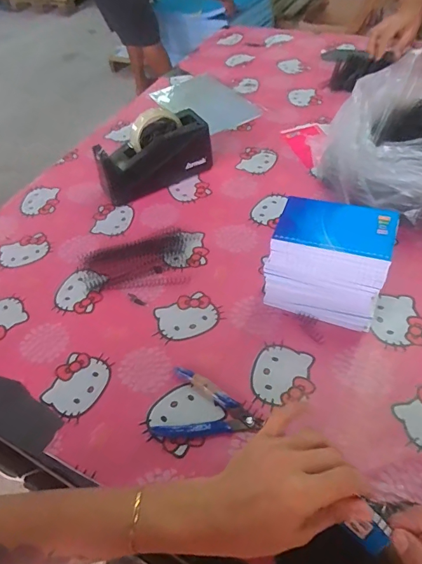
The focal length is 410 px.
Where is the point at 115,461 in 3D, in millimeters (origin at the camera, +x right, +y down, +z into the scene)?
(-104, 194, 448)

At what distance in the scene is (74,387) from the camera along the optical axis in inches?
20.11

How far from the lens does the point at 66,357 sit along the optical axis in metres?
0.540

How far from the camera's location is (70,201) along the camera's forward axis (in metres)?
0.773

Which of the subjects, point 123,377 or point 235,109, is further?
point 235,109

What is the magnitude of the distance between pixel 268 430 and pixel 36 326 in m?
0.378

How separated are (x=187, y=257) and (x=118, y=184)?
20.2 centimetres

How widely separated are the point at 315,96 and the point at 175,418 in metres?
0.804

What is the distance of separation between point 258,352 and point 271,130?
53.9 centimetres

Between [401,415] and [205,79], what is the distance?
2.982 feet

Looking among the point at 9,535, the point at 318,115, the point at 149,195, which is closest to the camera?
the point at 9,535

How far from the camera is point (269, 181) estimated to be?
0.755 metres

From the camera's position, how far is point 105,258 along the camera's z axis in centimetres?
65.3

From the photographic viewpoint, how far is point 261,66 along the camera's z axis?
42.69 inches

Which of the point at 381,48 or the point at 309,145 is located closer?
the point at 309,145

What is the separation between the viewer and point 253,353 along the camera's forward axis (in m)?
0.518

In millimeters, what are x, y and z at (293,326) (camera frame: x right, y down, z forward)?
(108, 58, 537)

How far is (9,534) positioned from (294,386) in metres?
0.313

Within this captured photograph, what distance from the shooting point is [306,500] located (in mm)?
301

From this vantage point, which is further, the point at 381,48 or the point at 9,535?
the point at 381,48

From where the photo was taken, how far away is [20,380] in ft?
1.719

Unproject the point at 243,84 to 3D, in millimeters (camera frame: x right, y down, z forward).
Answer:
(79, -487, 1017)

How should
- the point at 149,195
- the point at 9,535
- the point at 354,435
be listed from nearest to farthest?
the point at 9,535 < the point at 354,435 < the point at 149,195
